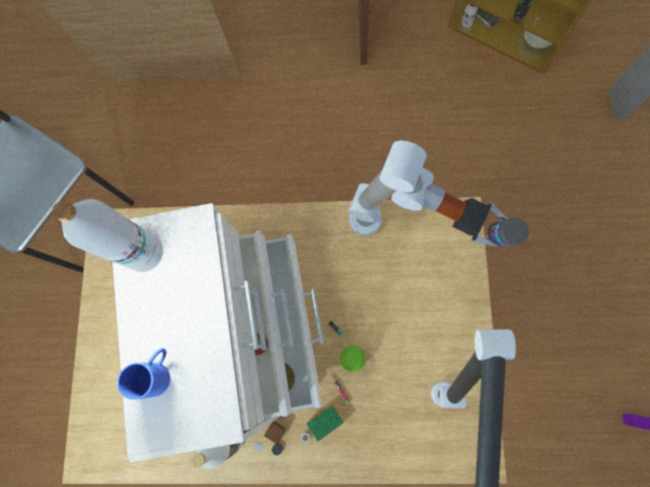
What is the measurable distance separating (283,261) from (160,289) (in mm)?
445

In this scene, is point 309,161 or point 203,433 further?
point 309,161

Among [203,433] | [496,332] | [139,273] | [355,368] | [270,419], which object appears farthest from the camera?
[355,368]

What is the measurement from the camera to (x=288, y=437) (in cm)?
143.1

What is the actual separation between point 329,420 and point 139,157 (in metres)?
1.65

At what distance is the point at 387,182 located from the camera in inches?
41.92

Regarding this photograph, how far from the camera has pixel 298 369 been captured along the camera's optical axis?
1.37m

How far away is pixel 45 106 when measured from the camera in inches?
99.53

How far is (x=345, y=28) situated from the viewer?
2526 millimetres

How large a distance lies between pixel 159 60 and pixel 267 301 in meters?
1.63

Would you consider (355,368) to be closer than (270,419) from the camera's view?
No

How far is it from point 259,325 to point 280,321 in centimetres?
23.1

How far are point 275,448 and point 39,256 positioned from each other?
126.4cm

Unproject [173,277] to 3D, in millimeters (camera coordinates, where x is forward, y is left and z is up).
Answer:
(1069, 324, -72)

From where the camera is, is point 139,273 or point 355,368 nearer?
point 139,273

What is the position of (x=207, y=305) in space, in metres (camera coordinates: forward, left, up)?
(1.050, 0.246, -0.130)

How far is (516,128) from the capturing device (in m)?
2.34

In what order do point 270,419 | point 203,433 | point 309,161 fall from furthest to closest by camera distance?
point 309,161 → point 270,419 → point 203,433

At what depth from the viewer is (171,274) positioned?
1.07m

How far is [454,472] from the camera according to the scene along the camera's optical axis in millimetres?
1383

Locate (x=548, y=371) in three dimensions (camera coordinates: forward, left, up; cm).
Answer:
(208.2, -93.1, -53.2)

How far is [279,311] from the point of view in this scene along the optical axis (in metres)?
1.41

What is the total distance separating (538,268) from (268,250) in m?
1.32
